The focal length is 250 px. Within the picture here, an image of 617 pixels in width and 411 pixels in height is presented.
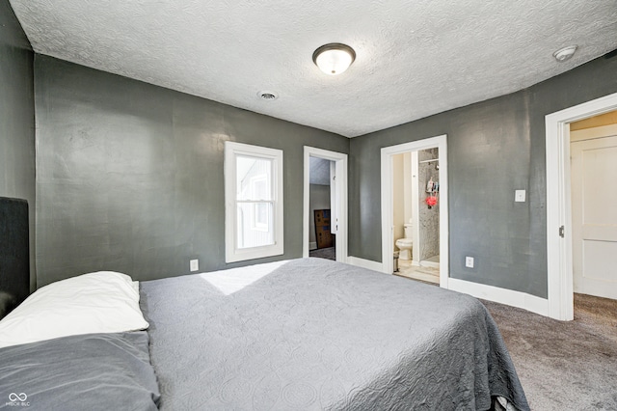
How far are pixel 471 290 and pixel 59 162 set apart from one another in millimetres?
4582

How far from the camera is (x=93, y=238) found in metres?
2.31

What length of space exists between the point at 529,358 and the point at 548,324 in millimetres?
792

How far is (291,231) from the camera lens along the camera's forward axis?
12.5 feet

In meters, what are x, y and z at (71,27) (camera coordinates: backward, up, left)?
(-1.81, 1.27, 1.69)

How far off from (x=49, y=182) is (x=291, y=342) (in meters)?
2.48

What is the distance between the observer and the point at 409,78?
2.54 meters

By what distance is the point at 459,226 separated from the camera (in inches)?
132

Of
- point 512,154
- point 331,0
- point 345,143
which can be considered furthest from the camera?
point 345,143

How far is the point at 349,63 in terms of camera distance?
6.89 feet

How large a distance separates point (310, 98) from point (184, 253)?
228 centimetres

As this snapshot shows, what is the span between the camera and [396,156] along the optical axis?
18.2 ft

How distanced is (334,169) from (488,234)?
8.73 feet

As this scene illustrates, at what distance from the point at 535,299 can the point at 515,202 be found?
1.07 meters

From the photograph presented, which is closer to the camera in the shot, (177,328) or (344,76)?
(177,328)

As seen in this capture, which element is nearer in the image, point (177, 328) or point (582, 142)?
point (177, 328)

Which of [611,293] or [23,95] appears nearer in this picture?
[23,95]

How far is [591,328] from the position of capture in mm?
2375

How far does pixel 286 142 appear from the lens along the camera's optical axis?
12.3ft

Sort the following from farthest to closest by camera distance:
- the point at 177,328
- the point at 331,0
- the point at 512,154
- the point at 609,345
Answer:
the point at 512,154 → the point at 609,345 → the point at 331,0 → the point at 177,328

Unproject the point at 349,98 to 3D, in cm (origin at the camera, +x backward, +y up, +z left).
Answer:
(-301, 126, -49)

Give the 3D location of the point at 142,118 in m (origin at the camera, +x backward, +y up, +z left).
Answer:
(-2.57, 0.88, 1.68)

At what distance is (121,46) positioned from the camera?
6.64 feet
